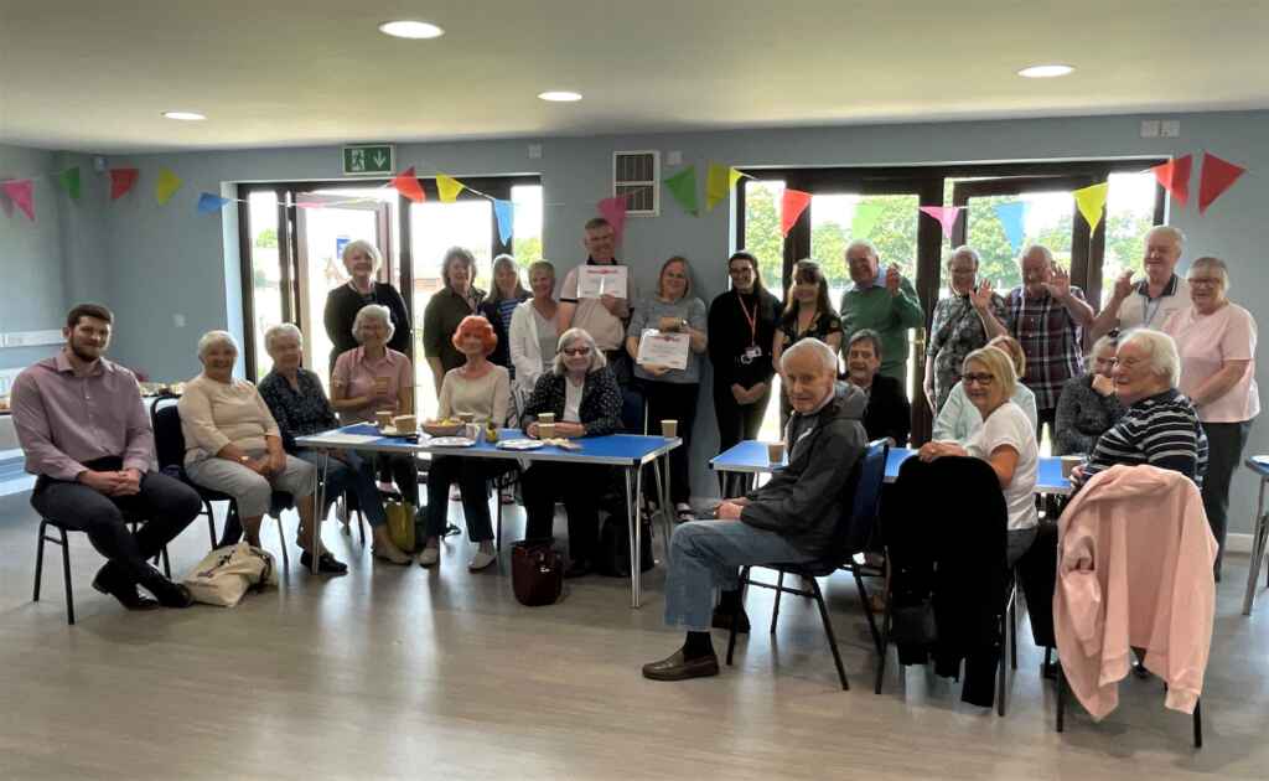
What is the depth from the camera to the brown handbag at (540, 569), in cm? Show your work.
Edges: (537, 540), (537, 606)
Actual size across the line of sight ≈ 27.9 cm
Size in pixels = 606 − 540 = 66 px
Focal length ≈ 960 px
Depth = focal length × actual size ÷ size in pixels = 960 × 27.9 ÷ 66 = 405.8 cm
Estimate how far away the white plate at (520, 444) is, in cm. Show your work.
Edges: (496, 444), (544, 444)
Actual size across the line of sight ≈ 20.6 cm
Size in pixels = 544 − 496 = 48 px
Depth = focal length × actual size ÷ size in pixels = 960 × 20.6 ÷ 48 = 412.0 cm
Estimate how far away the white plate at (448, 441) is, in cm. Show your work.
Edges: (426, 441), (475, 442)
Actual size across the line of sight ≈ 21.3 cm
Size in pixels = √((475 − 426)² + (442 − 441)²) = 49 px
Depth = focal length × actual size ÷ size in pixels = 960 × 21.3 ÷ 49 = 417.3 cm
